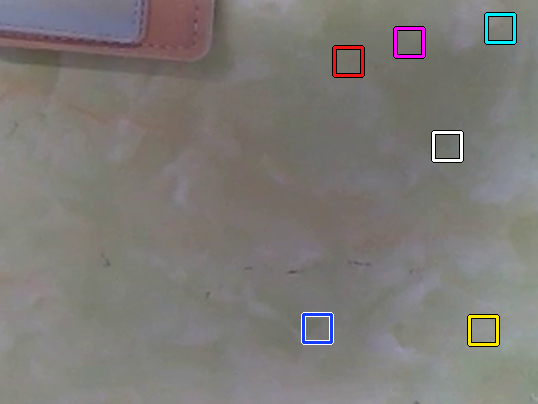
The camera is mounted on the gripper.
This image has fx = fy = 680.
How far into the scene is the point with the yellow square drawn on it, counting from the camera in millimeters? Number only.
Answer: 172
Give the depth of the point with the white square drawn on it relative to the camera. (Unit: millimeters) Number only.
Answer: 166
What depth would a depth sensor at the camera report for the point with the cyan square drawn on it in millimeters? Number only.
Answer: 160
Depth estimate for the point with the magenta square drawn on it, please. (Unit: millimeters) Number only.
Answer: 164
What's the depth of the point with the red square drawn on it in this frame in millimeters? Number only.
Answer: 166
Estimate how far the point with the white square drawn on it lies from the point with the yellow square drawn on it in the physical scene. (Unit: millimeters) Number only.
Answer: 48
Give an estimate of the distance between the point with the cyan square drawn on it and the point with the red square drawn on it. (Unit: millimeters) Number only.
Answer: 37
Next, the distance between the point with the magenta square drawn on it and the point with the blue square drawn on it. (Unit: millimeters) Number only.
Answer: 76
